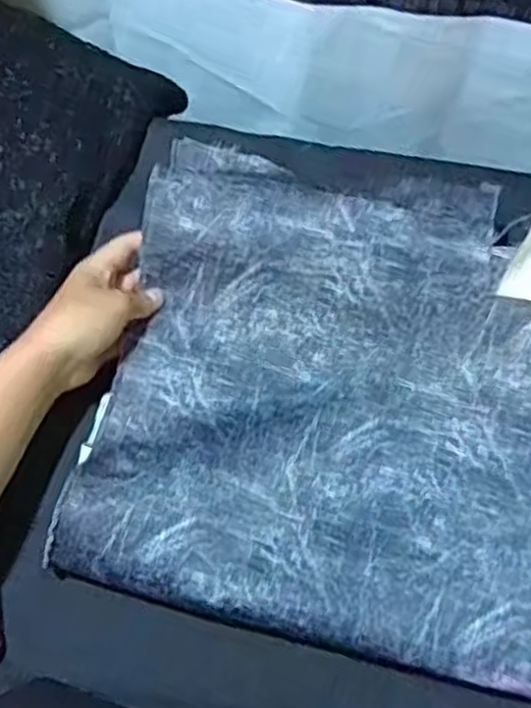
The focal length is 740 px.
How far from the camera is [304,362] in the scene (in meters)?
0.52

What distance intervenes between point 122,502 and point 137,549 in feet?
0.10

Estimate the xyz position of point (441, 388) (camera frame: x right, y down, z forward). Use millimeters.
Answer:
(116, 24, 507)

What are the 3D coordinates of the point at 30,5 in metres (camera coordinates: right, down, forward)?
(-0.240, -0.355, 0.761)

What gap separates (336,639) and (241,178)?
1.029 ft

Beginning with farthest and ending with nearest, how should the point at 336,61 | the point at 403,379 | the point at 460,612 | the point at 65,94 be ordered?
1. the point at 336,61
2. the point at 65,94
3. the point at 403,379
4. the point at 460,612

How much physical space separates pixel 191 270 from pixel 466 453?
22.4 centimetres

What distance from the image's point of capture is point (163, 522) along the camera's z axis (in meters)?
0.45

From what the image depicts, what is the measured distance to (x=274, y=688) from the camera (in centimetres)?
46.0

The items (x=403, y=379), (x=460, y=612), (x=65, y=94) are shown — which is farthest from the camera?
(x=65, y=94)

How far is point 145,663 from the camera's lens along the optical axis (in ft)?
1.54

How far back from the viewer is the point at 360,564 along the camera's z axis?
1.497ft

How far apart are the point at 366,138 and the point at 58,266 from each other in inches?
17.45

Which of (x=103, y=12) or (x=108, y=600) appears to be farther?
(x=103, y=12)

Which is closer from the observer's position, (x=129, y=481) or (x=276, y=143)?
(x=129, y=481)

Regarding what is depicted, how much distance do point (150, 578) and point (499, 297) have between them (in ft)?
0.96

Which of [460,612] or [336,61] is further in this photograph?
[336,61]

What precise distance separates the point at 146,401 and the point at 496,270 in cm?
24.6

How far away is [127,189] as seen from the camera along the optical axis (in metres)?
0.58

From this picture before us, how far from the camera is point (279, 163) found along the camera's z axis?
0.59 meters

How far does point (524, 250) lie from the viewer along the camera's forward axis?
0.49m

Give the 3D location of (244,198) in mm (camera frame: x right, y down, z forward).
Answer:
(-15, -107, 522)

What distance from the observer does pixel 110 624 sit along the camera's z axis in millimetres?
473
